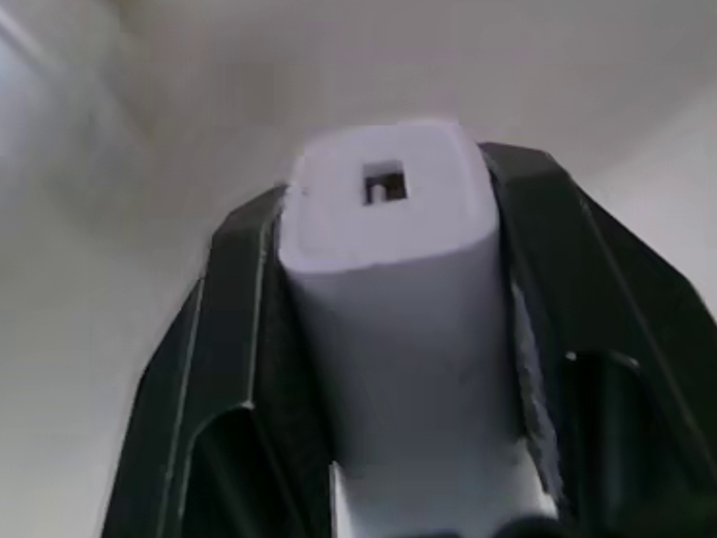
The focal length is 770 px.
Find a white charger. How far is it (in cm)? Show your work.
Location: (392, 274)
Endpoints: (310, 353), (510, 323)
Apparent size = √((510 - 310)² + (353 - 323)²) = 202 px
True size ≈ 2.0 cm
Depth = focal length × true size / apparent size = 770 × 2.0 / 202 = 7.6 cm
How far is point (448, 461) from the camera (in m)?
0.080
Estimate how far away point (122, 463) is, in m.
0.061
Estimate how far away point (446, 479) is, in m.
0.082
